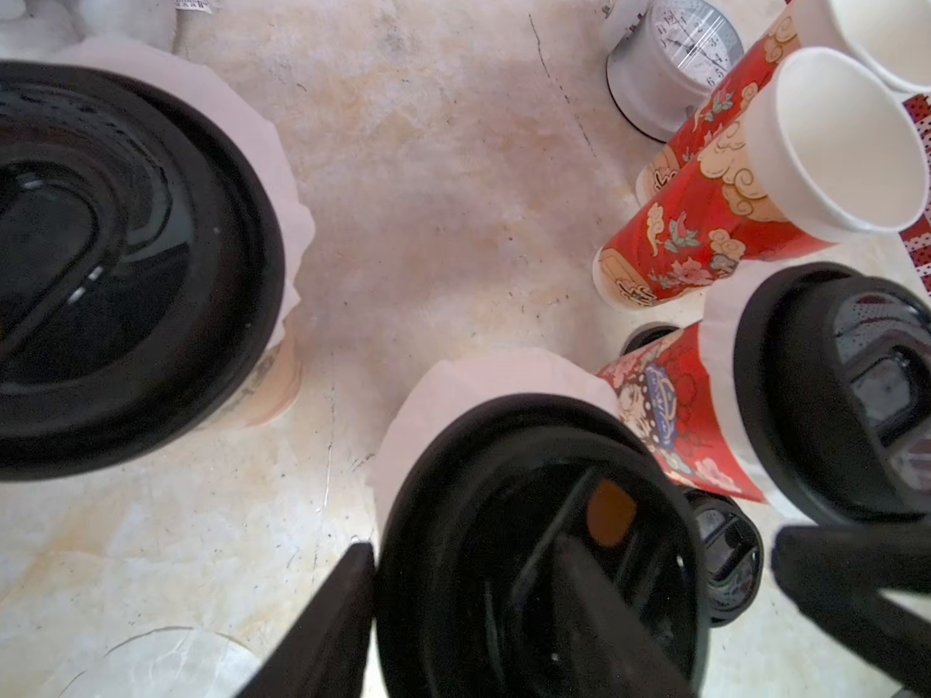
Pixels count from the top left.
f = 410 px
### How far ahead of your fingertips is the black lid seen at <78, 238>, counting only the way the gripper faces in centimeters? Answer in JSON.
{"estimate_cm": 2.0}

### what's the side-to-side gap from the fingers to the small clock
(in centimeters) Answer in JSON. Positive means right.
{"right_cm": 18.1}

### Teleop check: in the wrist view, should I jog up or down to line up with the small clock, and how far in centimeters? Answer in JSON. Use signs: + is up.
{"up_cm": 13.9}

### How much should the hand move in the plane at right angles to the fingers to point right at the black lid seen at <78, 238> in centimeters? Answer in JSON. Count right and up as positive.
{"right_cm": -7.8, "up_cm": 6.6}

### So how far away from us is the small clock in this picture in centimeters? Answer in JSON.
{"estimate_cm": 35.1}

